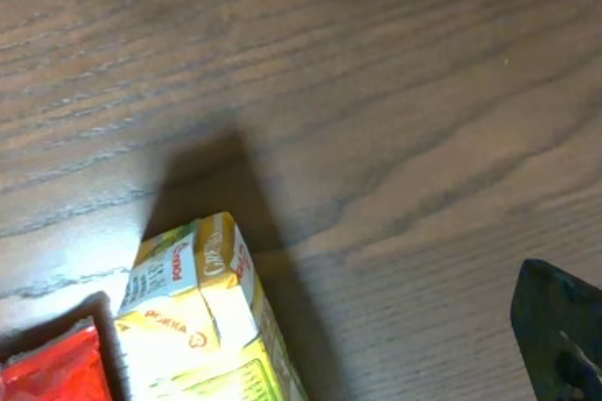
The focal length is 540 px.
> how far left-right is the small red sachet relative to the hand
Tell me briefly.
66 millimetres to the left or so.
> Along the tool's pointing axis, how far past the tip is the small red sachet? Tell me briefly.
Roughly 61 millimetres ahead of the tips.
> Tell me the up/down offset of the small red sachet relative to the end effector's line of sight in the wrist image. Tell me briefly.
It's 93 millimetres down.
